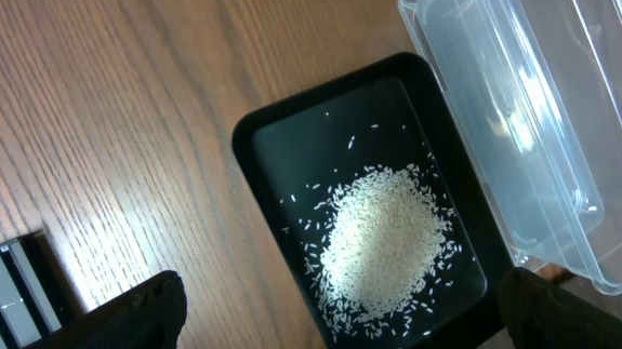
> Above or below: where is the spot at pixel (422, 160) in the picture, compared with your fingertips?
Above.
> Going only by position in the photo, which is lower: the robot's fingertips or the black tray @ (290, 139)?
The robot's fingertips.
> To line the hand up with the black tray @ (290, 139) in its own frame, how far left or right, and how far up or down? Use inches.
Left 1.7 inches and down 1.8 inches.
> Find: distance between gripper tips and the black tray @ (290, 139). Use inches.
8.9 inches.
